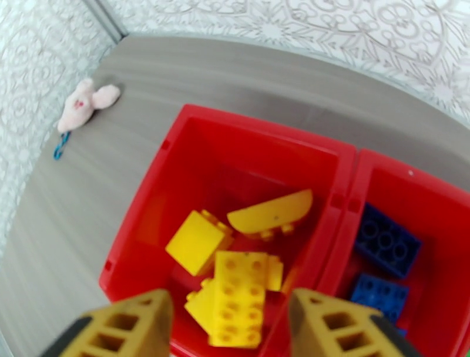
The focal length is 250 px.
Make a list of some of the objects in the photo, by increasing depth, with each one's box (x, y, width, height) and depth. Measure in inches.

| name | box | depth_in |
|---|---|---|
| blue toy brick | [350, 274, 58, 50] | 5.2 |
| yellow curved toy block | [209, 251, 72, 97] | 5.8 |
| blue toy brick | [355, 203, 66, 75] | 6.0 |
| yellow toy brick | [266, 255, 17, 36] | 6.2 |
| yellow toy brick | [184, 278, 30, 57] | 6.2 |
| yellow curved toy block | [227, 189, 86, 51] | 6.7 |
| yellow toy brick | [166, 210, 67, 66] | 6.8 |
| red plastic bin | [99, 105, 258, 252] | 8.7 |
| pink plush toy | [57, 78, 63, 55] | 10.9 |

